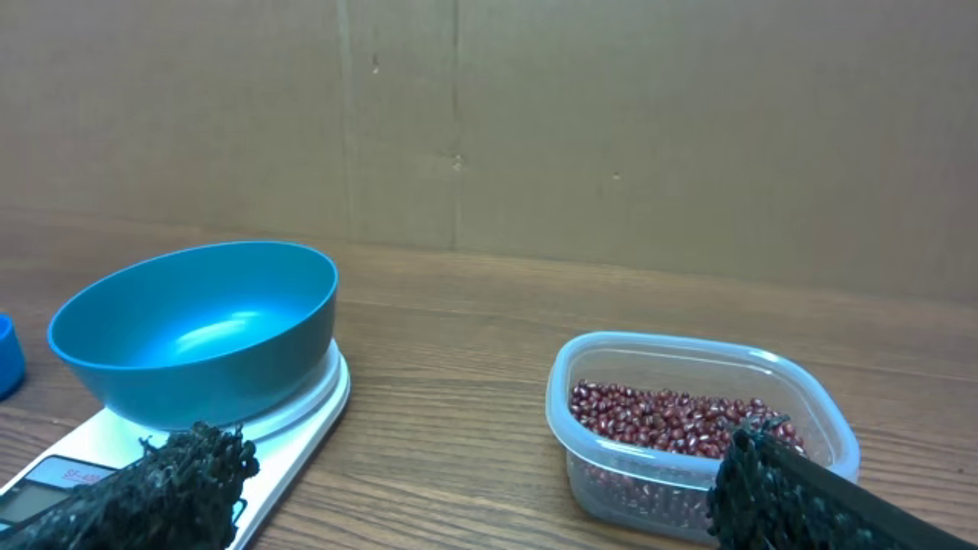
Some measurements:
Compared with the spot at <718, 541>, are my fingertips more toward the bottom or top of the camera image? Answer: The fingertips are nearer the top of the camera image than the spot at <718, 541>.
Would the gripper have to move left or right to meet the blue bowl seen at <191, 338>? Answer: Left, I think.
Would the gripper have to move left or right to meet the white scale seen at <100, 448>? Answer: Left, I think.
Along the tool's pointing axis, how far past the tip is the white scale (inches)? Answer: 6.3 inches in the pointing direction.
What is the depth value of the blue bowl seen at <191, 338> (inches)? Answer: The depth is 14.8 inches.
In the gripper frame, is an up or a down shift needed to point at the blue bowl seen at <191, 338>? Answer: The gripper should go down.
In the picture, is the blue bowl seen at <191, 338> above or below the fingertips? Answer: The blue bowl seen at <191, 338> appears above the fingertips in the picture.
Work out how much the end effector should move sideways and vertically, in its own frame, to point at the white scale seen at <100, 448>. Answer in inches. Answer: Shift 9.5 inches left and 6.1 inches down.
